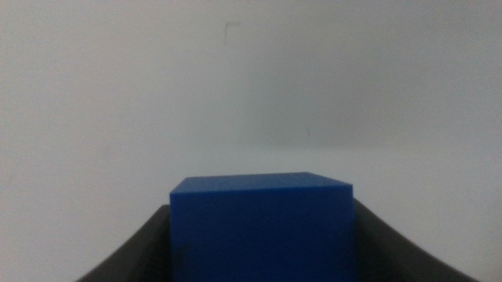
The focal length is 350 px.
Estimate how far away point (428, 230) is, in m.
0.216
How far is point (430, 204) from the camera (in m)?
0.216
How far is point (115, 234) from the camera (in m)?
0.200
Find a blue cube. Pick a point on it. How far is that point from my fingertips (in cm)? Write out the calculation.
Where the fingertips would meet: at (266, 228), depth: about 11.9 cm
Blue cube: at (262, 225), depth: about 10.2 cm
Forward = object depth - fingertip depth = 10.2 - 11.9 = -1.7 cm
Right of the fingertips: about -0.2 cm
Down from the fingertips: about -0.5 cm
Distance = sqrt(forward^2 + right^2 + down^2) = sqrt((-1.7)^2 + (-0.2)^2 + (-0.5)^2) = 1.8 cm
